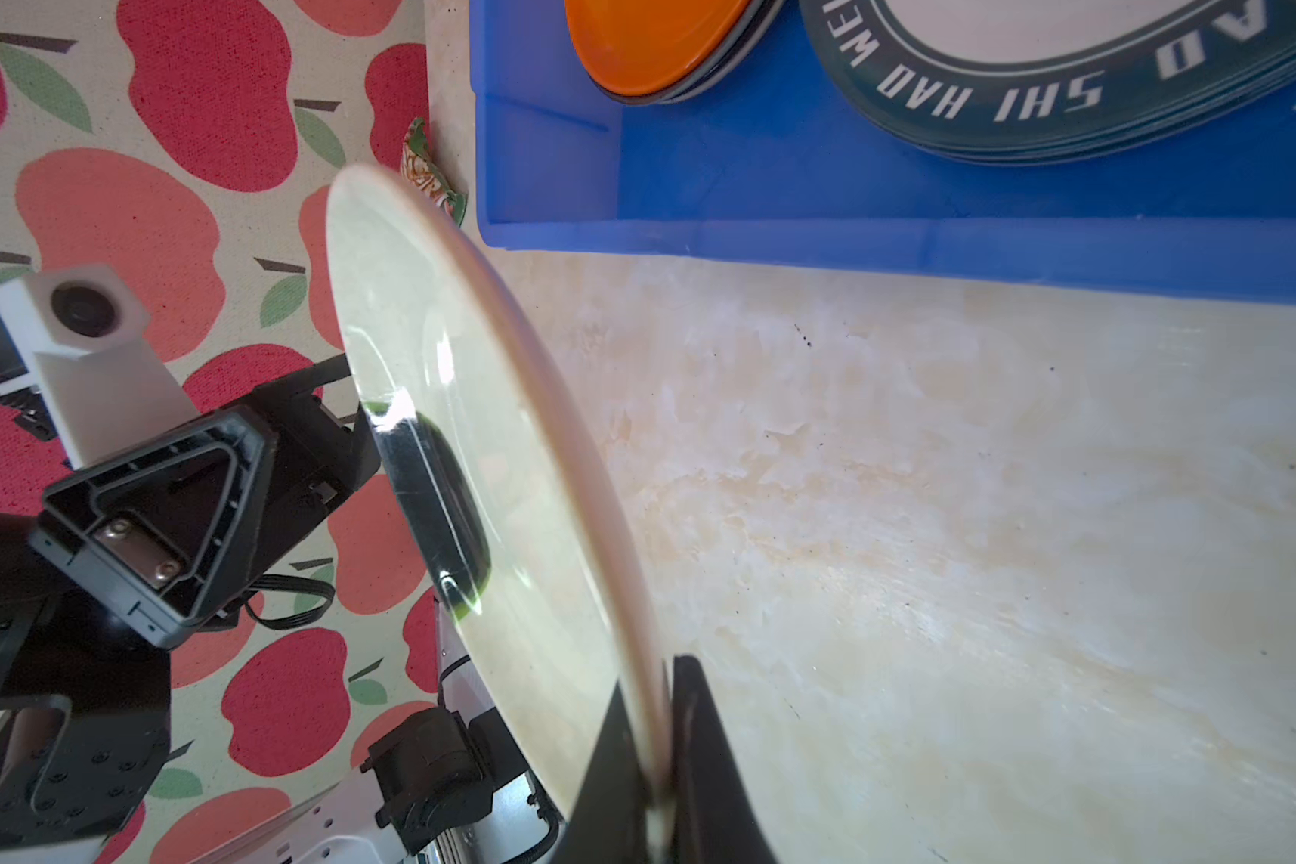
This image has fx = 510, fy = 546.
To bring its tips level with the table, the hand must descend 17.1 centimeters.
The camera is 22.8 centimeters above the table.
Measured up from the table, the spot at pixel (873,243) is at 9.7 centimeters.
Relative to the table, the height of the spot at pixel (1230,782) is 0.0 centimeters.
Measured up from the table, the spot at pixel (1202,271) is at 9.7 centimeters.
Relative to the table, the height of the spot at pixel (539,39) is 6.0 centimeters.
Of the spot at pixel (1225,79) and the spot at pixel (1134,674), the spot at pixel (1225,79) is higher.
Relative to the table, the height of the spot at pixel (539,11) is 6.0 centimeters.
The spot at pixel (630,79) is 4.8 centimeters above the table.
